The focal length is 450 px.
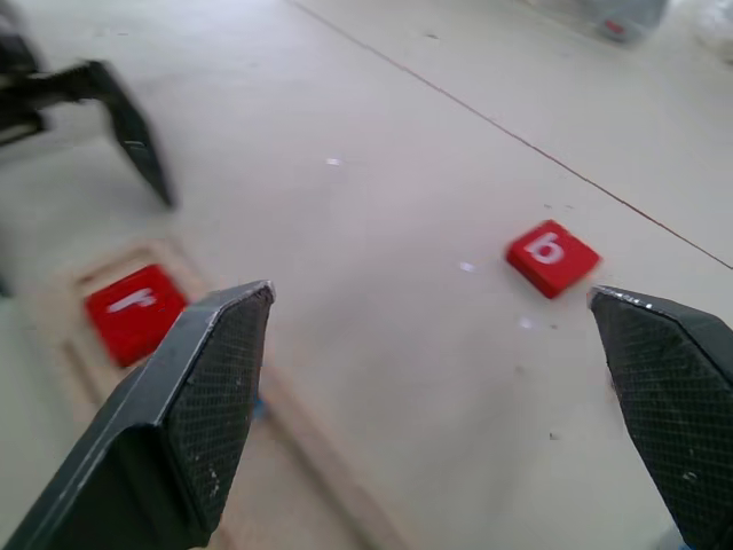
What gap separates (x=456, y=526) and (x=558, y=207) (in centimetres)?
16.3

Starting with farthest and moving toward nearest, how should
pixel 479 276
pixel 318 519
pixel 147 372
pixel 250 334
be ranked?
1. pixel 479 276
2. pixel 318 519
3. pixel 250 334
4. pixel 147 372

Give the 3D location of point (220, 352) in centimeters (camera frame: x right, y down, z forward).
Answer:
(-2.3, 1.3, 7.3)

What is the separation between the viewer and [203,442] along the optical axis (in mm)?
66

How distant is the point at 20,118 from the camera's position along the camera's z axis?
0.214 m

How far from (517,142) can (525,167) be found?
0.024 metres

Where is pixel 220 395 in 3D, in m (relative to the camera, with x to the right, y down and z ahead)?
(-0.023, 0.019, 0.072)

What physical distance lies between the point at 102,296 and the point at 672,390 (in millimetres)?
186

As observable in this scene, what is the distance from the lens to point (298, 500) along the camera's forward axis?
0.140 m

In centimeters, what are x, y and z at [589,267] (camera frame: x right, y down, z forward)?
(10.3, -0.3, 20.2)

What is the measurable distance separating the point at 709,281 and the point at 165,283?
0.242 meters

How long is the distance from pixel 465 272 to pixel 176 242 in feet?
0.425

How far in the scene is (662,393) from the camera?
0.074 meters

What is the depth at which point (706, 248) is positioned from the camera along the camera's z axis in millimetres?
220

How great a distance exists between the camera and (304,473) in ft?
0.476

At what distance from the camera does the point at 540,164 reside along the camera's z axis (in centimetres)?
25.3

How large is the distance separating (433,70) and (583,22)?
6.85 inches

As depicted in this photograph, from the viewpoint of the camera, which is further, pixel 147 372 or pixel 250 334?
pixel 250 334

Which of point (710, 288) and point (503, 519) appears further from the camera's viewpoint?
point (710, 288)

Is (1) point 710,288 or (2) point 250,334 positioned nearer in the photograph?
(2) point 250,334

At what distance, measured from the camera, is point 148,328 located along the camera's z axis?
0.169 metres

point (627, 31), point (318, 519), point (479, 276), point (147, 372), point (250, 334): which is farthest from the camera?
point (627, 31)

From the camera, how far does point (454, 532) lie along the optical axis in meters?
0.139
